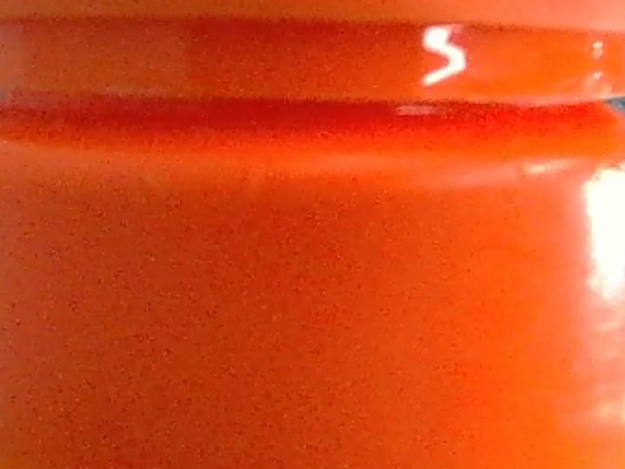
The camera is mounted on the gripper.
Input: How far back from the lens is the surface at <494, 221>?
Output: about 4.5 centimetres
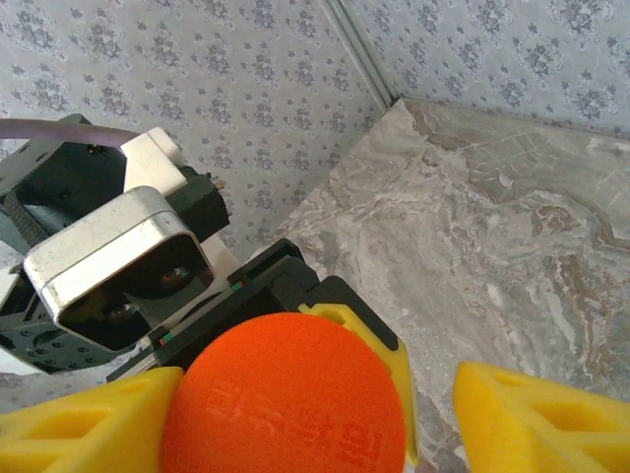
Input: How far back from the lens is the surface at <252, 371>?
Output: about 8.0 centimetres
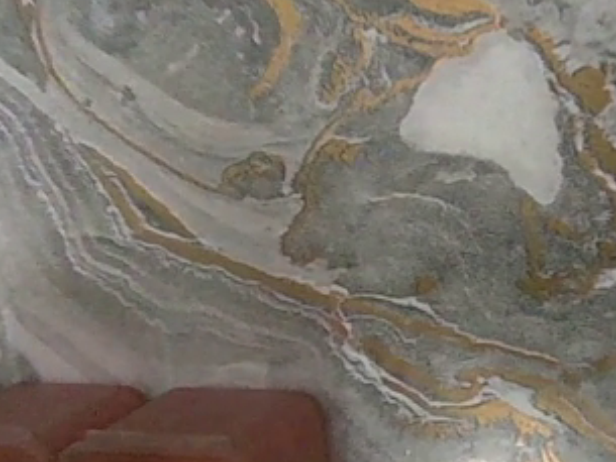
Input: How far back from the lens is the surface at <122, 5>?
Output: about 11.4 centimetres
